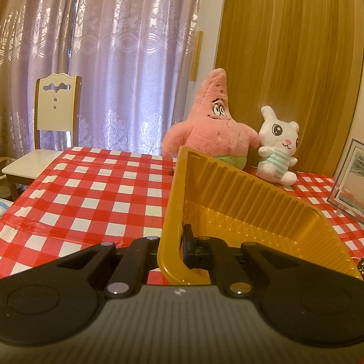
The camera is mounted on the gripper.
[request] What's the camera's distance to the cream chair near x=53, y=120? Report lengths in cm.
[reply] 115.1 centimeters
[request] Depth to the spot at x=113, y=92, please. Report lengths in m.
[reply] 1.192 meters
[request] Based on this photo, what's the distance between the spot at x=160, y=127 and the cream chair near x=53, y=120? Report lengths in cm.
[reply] 73.0 centimeters
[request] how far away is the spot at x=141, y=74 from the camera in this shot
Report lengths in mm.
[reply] 1170 millimeters
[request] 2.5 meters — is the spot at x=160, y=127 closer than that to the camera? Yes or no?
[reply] yes
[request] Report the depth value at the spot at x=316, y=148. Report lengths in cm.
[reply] 54.6 centimeters
